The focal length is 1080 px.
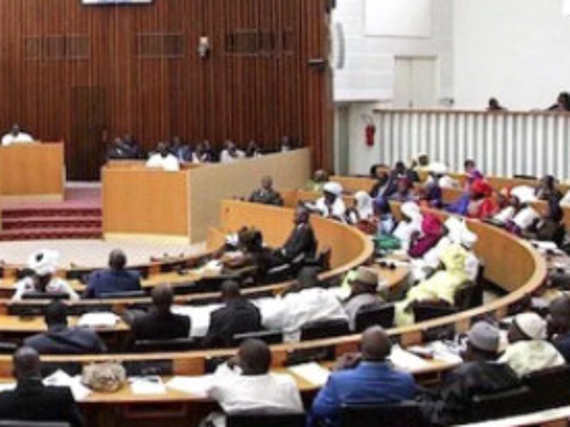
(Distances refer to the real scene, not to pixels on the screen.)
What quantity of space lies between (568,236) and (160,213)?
5614mm

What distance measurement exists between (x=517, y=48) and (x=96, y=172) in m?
8.08

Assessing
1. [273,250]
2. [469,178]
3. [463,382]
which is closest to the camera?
[463,382]

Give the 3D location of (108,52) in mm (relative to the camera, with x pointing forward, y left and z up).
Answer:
(19610, 3223, 2955)

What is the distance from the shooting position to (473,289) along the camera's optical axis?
9540 millimetres

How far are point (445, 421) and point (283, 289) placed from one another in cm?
348

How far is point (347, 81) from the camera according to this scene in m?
19.4

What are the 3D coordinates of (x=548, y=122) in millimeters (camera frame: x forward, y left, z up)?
(17194, -3965, 1389)

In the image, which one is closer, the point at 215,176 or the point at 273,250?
the point at 273,250

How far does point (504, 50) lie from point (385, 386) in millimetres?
16184

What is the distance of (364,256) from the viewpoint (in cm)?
1033

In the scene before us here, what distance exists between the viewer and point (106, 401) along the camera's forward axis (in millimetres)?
5782

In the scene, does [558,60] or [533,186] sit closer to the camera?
[533,186]

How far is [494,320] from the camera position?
7538mm

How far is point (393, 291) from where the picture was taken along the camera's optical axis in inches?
373

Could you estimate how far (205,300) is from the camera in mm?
8700

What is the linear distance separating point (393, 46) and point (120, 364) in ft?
49.6

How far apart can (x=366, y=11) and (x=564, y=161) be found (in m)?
4.86

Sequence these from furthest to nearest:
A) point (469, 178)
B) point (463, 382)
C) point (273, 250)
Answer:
point (469, 178) > point (273, 250) > point (463, 382)

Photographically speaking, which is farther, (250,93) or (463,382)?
(250,93)

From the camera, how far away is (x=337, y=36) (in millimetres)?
19021

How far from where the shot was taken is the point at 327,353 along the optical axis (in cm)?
670

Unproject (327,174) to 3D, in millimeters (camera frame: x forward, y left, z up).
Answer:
(18476, -693, 661)
